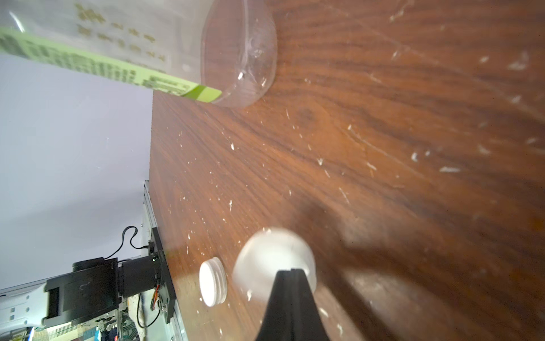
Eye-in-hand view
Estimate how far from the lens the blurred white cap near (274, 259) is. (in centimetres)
Looks like 11.2 centimeters.
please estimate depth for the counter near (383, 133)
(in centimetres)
Estimated at 7.7 centimeters.
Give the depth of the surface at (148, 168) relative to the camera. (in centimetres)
It's about 55.9 centimeters away.
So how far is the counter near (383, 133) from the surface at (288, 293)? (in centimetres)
They're about 7.0 centimeters apart.
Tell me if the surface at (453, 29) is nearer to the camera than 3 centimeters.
no
